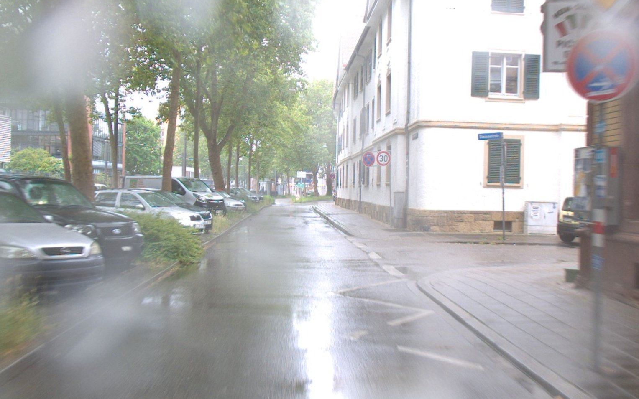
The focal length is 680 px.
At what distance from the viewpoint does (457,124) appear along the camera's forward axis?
24.2 metres

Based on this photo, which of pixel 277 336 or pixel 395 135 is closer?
pixel 277 336

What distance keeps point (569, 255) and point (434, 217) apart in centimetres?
1843

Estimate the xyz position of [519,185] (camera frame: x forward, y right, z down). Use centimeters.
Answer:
(2462, 724, -47)

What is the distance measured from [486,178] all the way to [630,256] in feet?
51.7

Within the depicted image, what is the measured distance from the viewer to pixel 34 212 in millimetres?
8095

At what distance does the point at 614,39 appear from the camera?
5.32 meters

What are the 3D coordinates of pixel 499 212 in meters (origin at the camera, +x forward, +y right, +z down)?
(24.54, 6.50, 0.43)

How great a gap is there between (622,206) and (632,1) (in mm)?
4021

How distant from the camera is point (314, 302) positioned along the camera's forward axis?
918cm

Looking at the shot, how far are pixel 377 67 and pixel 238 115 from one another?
1366cm

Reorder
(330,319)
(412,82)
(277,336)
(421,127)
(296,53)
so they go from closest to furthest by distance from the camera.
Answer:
(277,336), (330,319), (421,127), (412,82), (296,53)

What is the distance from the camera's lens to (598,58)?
18.8ft

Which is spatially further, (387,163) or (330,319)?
(387,163)

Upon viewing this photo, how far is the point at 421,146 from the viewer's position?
24.4 meters

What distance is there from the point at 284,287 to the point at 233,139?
43520 millimetres

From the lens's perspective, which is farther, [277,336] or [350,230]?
[350,230]

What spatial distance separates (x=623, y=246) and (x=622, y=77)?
405cm

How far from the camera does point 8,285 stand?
778 cm

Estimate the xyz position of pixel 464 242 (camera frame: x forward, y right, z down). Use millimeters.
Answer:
(21487, 4599, 1307)

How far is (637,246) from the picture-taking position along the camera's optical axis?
28.7 ft

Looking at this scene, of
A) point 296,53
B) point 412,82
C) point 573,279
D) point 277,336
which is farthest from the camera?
point 296,53

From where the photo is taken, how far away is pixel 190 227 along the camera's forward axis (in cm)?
1701
